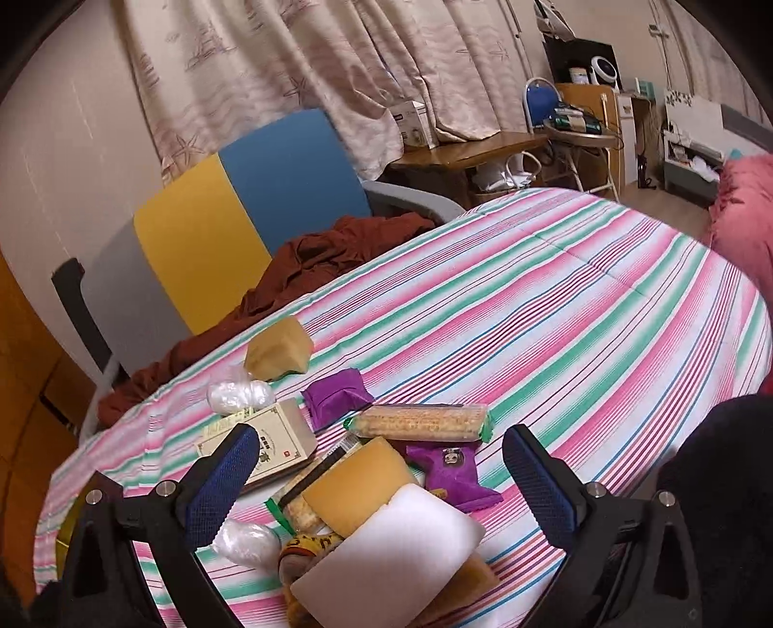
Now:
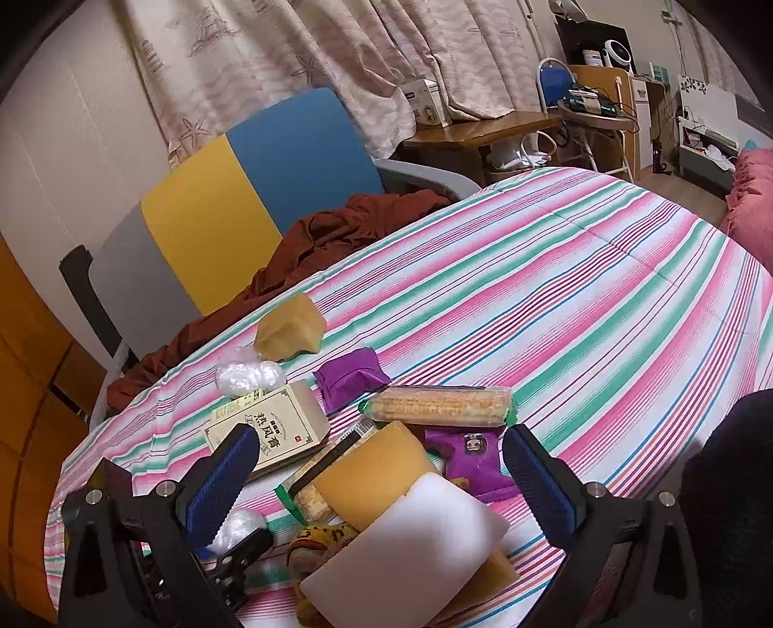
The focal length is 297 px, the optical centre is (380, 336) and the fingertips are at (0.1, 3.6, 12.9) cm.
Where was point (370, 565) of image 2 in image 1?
[354, 569]
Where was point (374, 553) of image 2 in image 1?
[358, 558]
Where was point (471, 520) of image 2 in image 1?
[449, 528]
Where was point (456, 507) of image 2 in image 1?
[434, 516]
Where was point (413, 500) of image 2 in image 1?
[394, 509]
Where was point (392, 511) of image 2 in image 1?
[375, 519]
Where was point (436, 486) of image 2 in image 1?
[416, 496]
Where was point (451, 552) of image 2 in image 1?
[431, 558]
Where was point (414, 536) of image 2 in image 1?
[395, 542]
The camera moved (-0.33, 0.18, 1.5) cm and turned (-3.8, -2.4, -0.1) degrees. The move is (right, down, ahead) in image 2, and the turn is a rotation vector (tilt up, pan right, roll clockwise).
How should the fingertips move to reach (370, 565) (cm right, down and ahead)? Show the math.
Match in image 1: (354, 569)
Lens distortion: too large to triangulate
Estimated depth: about 11.4 cm
Right of the camera: about -0.5 cm
Down from the camera: about 11.3 cm
Offset = (right, down, depth) - fingertips = (-0.5, 11.3, 11.4) - (0.1, 3.6, 12.9) = (-0.6, 7.7, -1.5) cm
If I closed now, would that point be between the fingertips? no
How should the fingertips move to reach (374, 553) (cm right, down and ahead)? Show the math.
Match in image 1: (358, 558)
Lens distortion: too large to triangulate
Estimated depth: about 11.9 cm
Right of the camera: about -0.3 cm
Down from the camera: about 10.8 cm
Offset = (right, down, depth) - fingertips = (-0.3, 10.8, 11.9) - (0.1, 3.6, 12.9) = (-0.4, 7.2, -1.0) cm
If I closed now, would that point be between the fingertips? no
